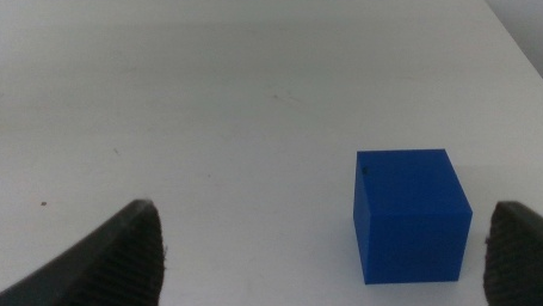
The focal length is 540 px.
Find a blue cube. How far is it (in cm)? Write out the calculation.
Pixel: (413, 213)
Opposite edges: (410, 151), (415, 281)
Apparent span = sqrt((415 - 410)^2 + (281 - 151)^2) = 130 px
Physical span: about 6.7 cm
Distance from the camera = focal length * physical span / apparent span = 540 * 6.7 / 130 = 27.8 cm
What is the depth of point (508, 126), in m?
0.405
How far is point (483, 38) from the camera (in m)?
0.535
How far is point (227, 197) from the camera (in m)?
0.342
